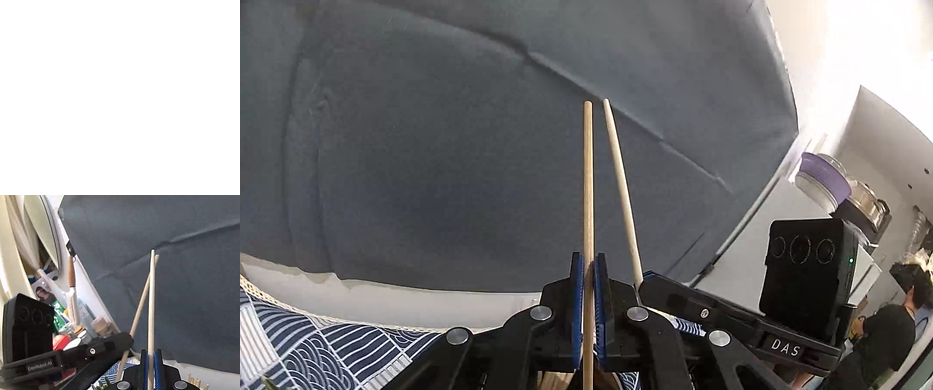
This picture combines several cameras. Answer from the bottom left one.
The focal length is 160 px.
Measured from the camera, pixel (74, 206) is 41cm away.
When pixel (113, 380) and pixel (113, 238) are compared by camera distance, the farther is pixel (113, 380).
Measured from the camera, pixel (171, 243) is 24cm away.
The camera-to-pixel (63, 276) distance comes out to 76cm.
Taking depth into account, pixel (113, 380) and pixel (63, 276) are 54cm apart.
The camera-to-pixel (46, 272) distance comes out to 124cm.
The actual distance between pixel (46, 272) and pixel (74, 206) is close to 96cm.
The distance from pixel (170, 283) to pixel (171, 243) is 8cm.
